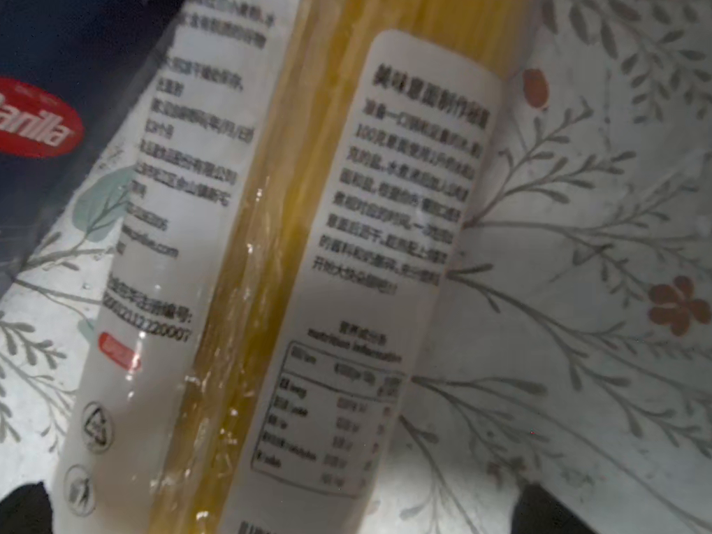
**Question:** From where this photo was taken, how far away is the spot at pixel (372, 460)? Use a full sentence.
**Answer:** The camera's distance to the spot at pixel (372, 460) comes out to 4.4 in.

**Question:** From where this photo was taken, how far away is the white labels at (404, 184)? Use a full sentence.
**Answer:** The camera's distance to the white labels at (404, 184) comes out to 3.9 in.

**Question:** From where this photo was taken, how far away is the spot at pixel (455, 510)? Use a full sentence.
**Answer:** The camera's distance to the spot at pixel (455, 510) comes out to 5.3 in.

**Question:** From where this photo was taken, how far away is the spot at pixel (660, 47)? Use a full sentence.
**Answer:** The camera's distance to the spot at pixel (660, 47) comes out to 5.0 in.

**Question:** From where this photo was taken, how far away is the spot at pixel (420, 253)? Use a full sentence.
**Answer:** The camera's distance to the spot at pixel (420, 253) comes out to 4.1 in.

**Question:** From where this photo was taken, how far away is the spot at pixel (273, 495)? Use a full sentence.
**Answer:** The camera's distance to the spot at pixel (273, 495) comes out to 4.2 in.

